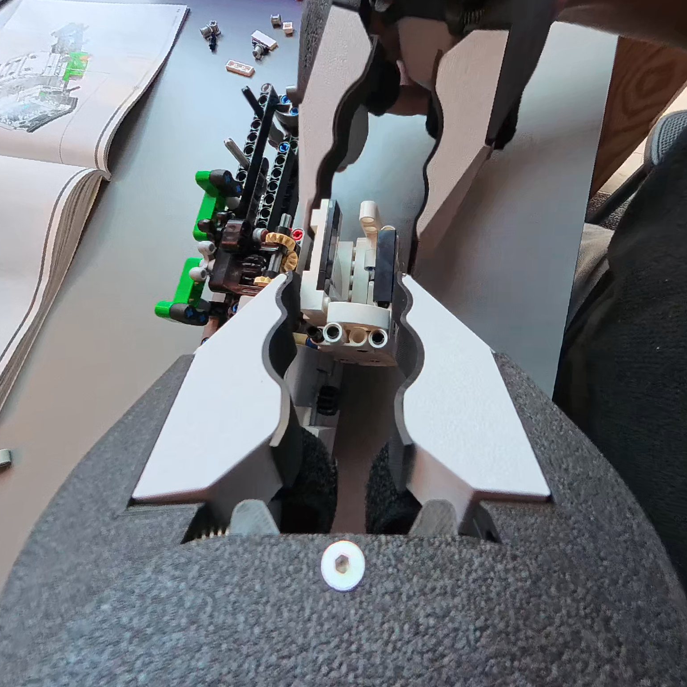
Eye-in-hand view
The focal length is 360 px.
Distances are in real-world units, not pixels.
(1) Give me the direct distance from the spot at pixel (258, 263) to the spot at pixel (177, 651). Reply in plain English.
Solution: A string stretched from the spot at pixel (258, 263) to the spot at pixel (177, 651) would measure 12.9 centimeters.
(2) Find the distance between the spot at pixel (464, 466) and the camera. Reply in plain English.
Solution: The camera sees the spot at pixel (464, 466) at a depth of 6.8 centimeters.
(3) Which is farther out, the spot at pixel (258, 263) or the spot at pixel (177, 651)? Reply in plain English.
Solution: Measured from the camera, the farther of the spot at pixel (258, 263) and the spot at pixel (177, 651) is the spot at pixel (258, 263).
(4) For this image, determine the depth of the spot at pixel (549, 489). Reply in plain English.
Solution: The z-distance from the camera to the spot at pixel (549, 489) is 6.5 centimeters.
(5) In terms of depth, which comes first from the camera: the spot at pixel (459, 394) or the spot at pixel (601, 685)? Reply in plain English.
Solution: For the spot at pixel (459, 394) versus the spot at pixel (601, 685), closer to the camera is the spot at pixel (601, 685).
